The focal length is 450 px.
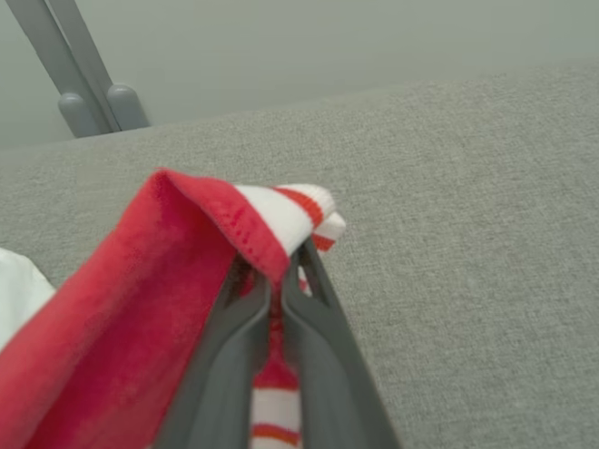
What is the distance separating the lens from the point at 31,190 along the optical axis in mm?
266

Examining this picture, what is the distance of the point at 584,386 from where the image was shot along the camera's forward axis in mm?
172

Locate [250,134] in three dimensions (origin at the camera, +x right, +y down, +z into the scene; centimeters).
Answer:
(-3.2, -5.9, 29.0)

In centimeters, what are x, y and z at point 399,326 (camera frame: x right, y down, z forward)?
(4.1, 4.2, 19.0)

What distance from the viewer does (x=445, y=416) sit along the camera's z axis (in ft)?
0.549

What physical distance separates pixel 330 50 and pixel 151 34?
0.231 m

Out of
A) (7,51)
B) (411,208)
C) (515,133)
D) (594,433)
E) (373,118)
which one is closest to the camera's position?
(594,433)

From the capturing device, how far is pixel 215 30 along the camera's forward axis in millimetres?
538

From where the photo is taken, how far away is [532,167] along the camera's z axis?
0.246 meters

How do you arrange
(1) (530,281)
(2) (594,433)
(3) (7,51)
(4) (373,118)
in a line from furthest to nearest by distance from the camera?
(3) (7,51), (4) (373,118), (1) (530,281), (2) (594,433)

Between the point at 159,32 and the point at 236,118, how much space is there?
304mm

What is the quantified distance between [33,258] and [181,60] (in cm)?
40.9

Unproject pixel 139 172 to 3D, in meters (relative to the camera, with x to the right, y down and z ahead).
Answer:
(-0.099, -0.032, 0.270)

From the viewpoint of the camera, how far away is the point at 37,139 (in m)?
0.616

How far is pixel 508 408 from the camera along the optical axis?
0.168m

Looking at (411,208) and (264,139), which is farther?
(264,139)

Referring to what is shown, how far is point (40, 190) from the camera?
26.7cm

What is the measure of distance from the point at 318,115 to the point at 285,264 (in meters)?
0.227

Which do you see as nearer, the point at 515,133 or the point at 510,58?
the point at 515,133

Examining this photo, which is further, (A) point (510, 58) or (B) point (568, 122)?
(A) point (510, 58)

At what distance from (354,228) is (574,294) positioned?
95 mm

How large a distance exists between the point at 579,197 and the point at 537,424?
4.69 inches

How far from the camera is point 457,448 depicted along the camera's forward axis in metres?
0.160
